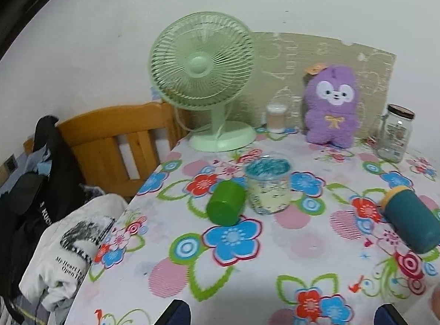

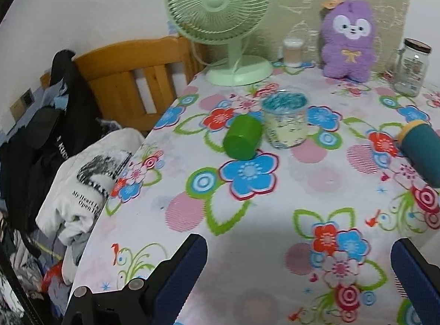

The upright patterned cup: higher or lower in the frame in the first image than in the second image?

lower

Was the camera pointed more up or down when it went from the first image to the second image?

down

